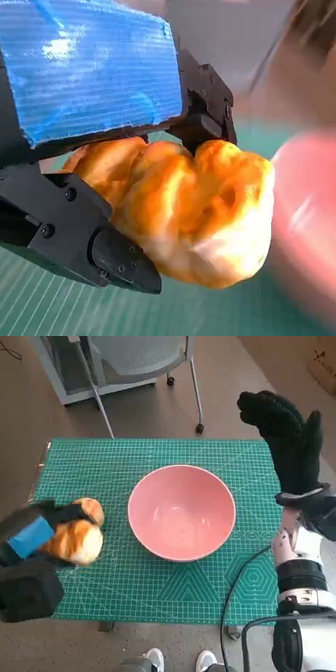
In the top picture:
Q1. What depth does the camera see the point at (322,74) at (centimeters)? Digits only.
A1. 237.4

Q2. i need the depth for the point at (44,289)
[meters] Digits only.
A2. 0.257

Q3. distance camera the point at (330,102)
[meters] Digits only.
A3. 1.976

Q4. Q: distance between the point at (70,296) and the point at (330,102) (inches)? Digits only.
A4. 86.9

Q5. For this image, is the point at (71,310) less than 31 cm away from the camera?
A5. Yes

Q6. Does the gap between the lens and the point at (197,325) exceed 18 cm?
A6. Yes

